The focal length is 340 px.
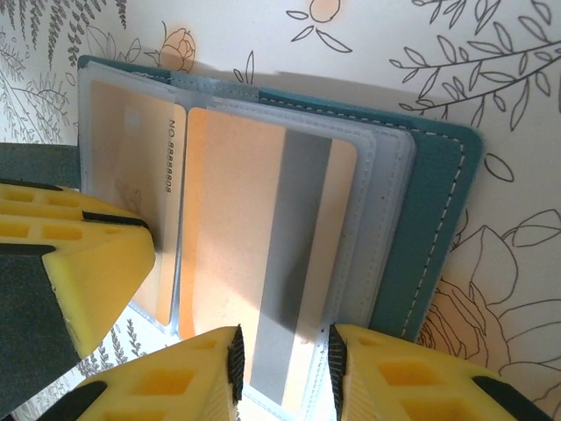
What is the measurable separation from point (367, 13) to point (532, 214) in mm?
58

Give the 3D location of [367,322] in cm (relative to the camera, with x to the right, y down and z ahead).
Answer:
(2.2, 2.9, 8.8)

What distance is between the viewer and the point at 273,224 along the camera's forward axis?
0.094 metres

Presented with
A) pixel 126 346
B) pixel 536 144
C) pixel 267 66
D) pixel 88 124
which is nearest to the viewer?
pixel 536 144

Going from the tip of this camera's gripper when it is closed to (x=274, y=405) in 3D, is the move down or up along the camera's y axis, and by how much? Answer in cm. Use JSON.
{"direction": "down", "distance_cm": 2.8}

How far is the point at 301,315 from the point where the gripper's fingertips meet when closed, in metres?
0.008

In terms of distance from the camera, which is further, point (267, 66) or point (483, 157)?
point (267, 66)

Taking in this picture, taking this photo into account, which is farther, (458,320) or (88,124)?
(88,124)

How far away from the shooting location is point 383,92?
0.082 m

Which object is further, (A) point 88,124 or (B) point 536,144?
(A) point 88,124

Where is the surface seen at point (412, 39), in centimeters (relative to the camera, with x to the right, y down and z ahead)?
(2.9, -3.9, 7.6)

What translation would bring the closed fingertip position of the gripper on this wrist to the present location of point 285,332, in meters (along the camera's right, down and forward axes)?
(-0.001, 0.000, 0.007)

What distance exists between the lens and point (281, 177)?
3.52 inches

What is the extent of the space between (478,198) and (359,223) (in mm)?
26

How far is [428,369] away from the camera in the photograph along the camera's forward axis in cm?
6.8

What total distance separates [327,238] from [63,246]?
0.071 m

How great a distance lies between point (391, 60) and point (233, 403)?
0.089 m

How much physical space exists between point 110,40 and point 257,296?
0.393 ft

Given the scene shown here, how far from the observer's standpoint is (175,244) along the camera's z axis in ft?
0.396

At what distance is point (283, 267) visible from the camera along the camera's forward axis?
0.096 metres

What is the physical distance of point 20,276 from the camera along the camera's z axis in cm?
8.3

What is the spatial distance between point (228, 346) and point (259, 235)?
3.3 cm

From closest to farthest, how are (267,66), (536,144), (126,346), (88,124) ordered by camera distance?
(536,144) → (267,66) → (88,124) → (126,346)

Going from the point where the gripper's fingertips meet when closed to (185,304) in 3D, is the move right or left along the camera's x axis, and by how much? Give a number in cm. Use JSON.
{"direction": "left", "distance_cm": 3.7}

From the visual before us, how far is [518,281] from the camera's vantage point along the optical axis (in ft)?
0.240

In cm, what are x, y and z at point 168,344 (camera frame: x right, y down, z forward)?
(-5.2, 6.0, 15.4)

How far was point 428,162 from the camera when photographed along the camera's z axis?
0.246 feet
